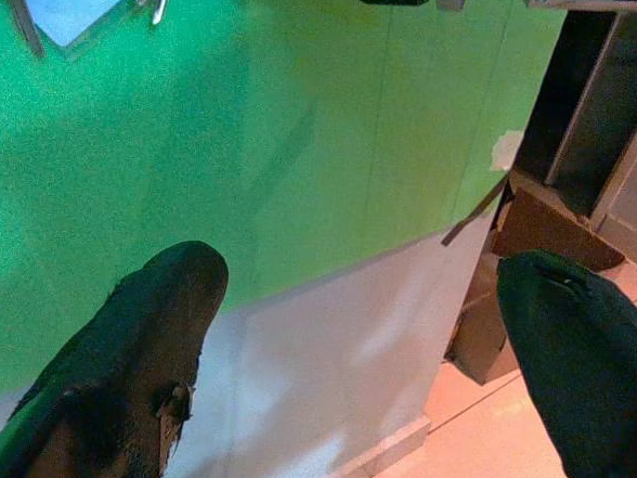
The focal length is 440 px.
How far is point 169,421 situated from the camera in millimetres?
70

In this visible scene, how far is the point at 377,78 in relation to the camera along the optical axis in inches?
11.62

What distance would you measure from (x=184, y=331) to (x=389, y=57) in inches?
10.32

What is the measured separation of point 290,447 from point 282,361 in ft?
0.789

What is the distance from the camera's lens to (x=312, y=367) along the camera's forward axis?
0.513 m

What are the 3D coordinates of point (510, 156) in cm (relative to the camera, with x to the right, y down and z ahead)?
(19.4, -8.3, 44.3)

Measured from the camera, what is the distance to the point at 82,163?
0.232 meters

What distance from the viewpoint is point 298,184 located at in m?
0.318

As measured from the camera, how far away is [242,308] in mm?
375

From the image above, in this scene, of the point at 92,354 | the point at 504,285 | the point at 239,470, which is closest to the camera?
the point at 92,354

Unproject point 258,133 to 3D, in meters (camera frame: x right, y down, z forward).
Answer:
(-0.038, -0.066, 0.275)

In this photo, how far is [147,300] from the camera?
72mm

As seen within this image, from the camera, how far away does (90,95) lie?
0.702 feet

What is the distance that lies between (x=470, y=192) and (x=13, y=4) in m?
0.390

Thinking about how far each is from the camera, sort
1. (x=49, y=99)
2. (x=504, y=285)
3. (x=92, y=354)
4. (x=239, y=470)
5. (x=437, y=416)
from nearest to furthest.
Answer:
(x=92, y=354)
(x=504, y=285)
(x=49, y=99)
(x=239, y=470)
(x=437, y=416)

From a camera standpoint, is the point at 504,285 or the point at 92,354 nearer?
the point at 92,354

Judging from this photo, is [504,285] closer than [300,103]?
Yes

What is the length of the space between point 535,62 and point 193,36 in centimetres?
29.5

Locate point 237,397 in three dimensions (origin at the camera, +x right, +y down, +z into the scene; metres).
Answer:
(-0.085, 0.166, 0.467)

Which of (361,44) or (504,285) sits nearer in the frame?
(504,285)

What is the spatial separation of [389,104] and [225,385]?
30.7 centimetres

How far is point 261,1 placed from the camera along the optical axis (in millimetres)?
227
